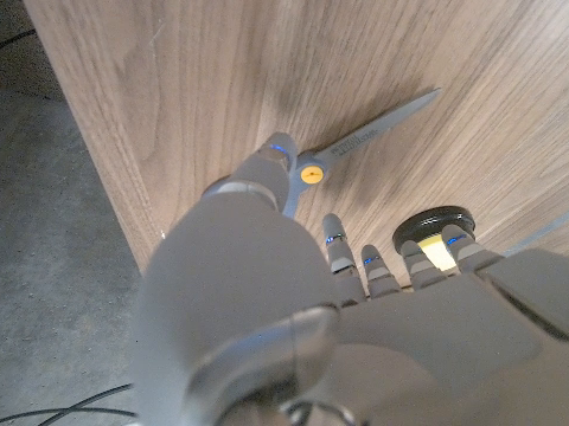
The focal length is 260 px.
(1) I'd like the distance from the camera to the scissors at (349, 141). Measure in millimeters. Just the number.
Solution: 178
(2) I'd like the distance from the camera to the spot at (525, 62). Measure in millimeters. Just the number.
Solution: 144
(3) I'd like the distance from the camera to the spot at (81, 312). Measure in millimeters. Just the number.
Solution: 790
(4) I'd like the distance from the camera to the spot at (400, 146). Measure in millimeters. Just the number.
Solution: 193
